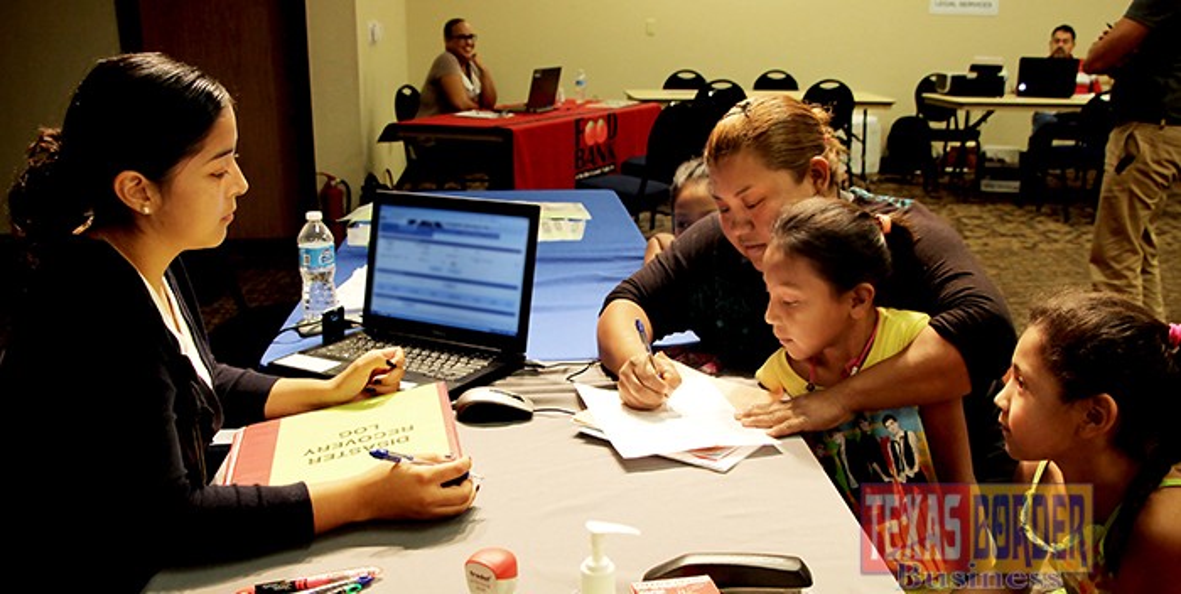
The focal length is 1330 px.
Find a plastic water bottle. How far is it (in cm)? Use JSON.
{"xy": [318, 267], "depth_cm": 241.6}
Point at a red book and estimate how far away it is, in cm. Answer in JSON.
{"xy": [343, 437], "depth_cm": 162.4}
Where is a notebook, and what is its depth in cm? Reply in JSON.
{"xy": [441, 289], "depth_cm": 203.9}
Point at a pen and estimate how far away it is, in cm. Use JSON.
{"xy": [417, 461], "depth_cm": 148.8}
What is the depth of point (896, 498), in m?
1.753
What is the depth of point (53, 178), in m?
1.491
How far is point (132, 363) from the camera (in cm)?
139.0
